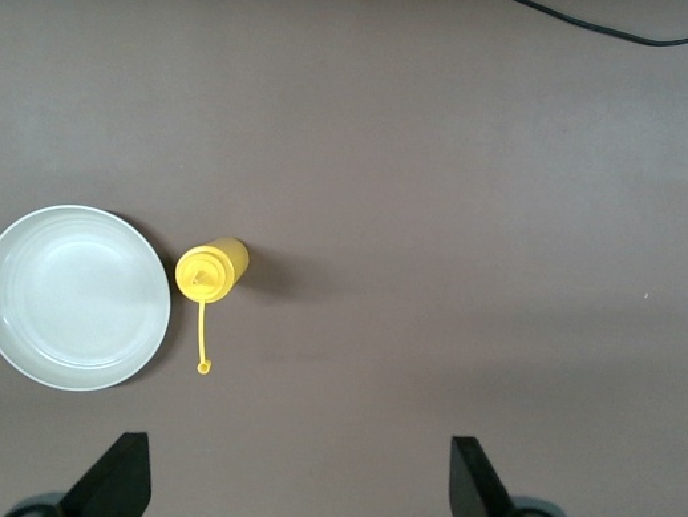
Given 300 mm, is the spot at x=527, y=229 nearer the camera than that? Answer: No
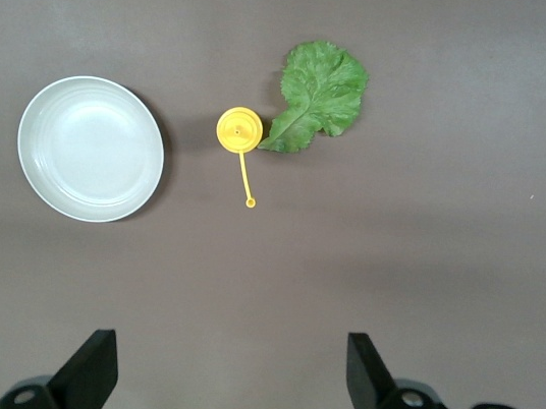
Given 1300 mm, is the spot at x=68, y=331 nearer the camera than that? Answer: Yes
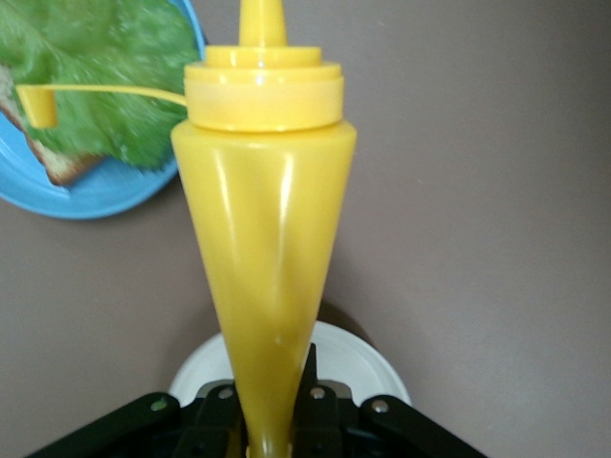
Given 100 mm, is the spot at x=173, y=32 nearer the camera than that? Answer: No
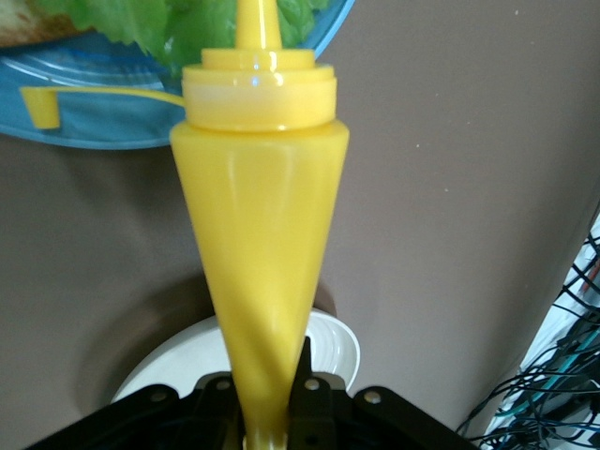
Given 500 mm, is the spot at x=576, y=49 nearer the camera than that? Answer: Yes
